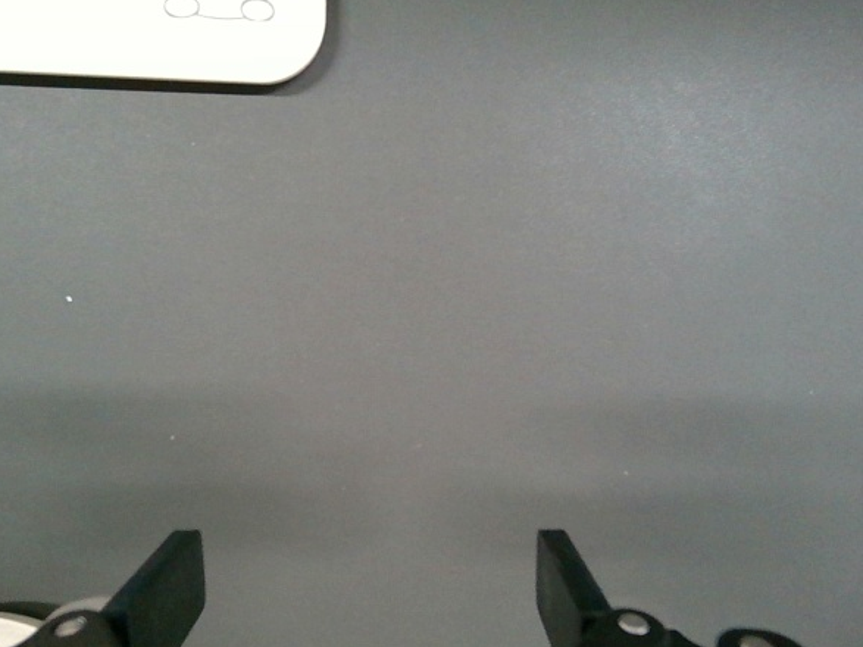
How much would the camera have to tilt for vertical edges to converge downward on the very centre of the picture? 8 degrees
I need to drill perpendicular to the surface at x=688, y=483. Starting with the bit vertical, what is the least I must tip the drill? 0 degrees
